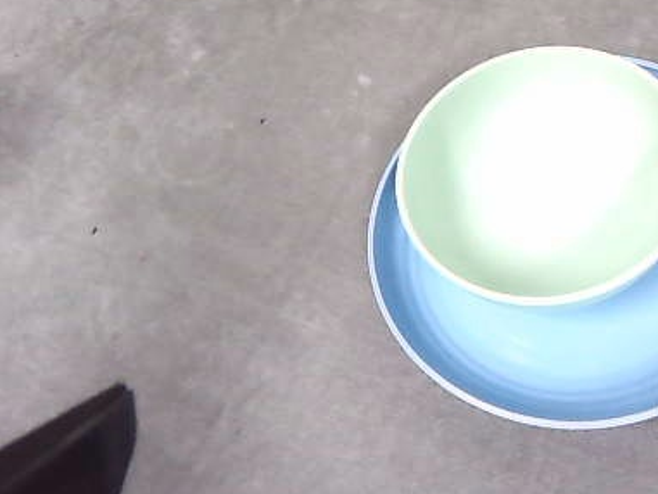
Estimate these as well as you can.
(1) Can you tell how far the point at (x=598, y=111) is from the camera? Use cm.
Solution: It's about 40.0 centimeters away.
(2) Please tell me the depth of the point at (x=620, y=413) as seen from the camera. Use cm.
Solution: 33.5 centimeters, roughly.
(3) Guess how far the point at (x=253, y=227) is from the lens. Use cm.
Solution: It's roughly 45.7 centimeters from the lens.
